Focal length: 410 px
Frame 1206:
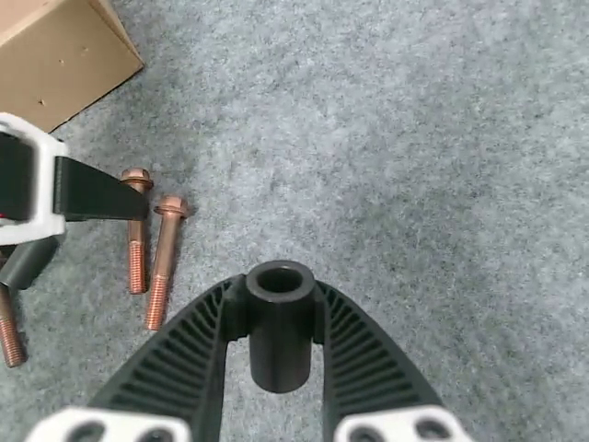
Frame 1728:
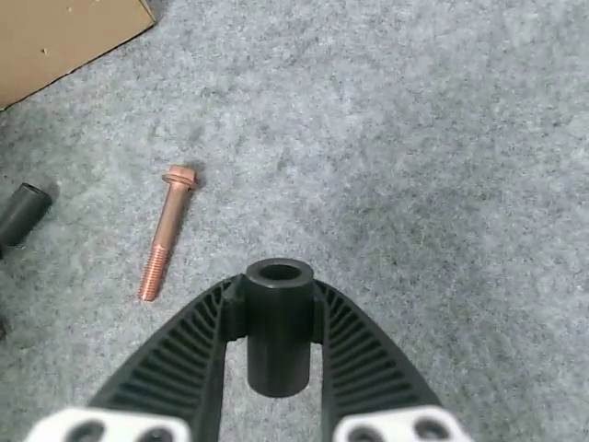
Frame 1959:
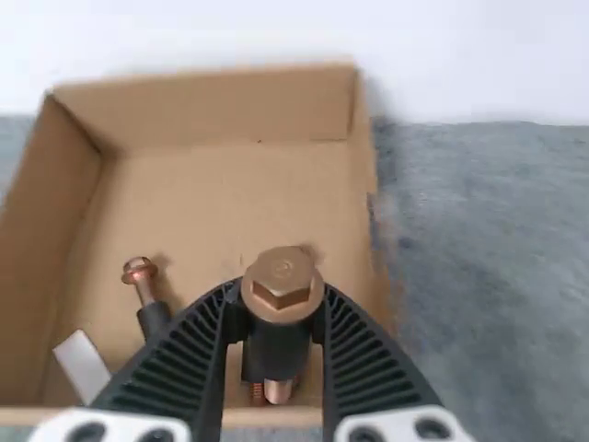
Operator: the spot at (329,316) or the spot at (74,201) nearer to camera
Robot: the spot at (329,316)
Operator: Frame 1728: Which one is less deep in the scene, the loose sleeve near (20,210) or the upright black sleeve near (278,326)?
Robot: the upright black sleeve
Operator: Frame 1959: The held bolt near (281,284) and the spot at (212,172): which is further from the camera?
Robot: the spot at (212,172)
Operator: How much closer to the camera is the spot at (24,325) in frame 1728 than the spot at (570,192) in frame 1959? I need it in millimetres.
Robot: 50 mm
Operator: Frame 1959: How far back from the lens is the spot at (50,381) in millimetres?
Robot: 237 mm
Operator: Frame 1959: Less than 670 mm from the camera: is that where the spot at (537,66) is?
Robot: yes
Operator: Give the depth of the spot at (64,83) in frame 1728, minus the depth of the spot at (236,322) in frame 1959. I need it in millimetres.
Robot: 167 mm
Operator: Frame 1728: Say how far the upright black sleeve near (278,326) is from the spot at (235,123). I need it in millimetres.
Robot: 166 mm
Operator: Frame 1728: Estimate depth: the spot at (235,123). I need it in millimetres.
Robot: 251 mm
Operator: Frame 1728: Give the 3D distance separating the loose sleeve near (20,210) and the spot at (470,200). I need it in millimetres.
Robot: 250 mm
